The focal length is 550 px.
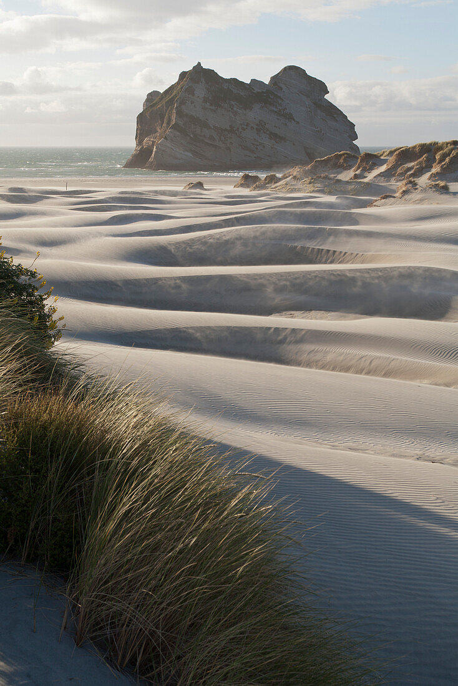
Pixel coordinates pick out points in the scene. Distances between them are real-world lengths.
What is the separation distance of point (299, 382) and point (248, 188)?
109ft

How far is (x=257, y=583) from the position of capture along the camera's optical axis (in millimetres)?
2412

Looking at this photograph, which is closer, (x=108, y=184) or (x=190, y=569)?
(x=190, y=569)

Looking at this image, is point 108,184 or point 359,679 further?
point 108,184

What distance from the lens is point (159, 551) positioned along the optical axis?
2287 mm

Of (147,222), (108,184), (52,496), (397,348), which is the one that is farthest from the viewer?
(108,184)

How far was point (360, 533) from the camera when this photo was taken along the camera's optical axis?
3.54 meters

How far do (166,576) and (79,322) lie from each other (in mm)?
7089

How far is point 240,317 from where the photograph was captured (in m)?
10.3

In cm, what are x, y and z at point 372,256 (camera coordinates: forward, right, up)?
(1486, 387, 233)

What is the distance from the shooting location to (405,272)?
1264cm

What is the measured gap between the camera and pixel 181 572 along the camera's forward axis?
2.27 m

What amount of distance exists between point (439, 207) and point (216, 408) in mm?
17992

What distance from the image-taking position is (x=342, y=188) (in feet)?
99.8

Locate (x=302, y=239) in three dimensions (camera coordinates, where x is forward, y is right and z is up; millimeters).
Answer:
(16109, 2164, 3041)

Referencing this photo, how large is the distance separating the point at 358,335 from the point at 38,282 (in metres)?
6.24

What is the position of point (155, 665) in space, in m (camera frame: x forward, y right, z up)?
(2.05, -0.27, -1.20)

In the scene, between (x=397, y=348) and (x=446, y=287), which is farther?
(x=446, y=287)

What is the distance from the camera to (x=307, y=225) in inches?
723

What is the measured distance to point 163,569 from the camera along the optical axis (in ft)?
7.35

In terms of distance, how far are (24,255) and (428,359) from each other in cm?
987

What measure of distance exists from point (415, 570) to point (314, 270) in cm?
1019

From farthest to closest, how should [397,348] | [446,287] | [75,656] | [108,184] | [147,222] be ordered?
[108,184]
[147,222]
[446,287]
[397,348]
[75,656]
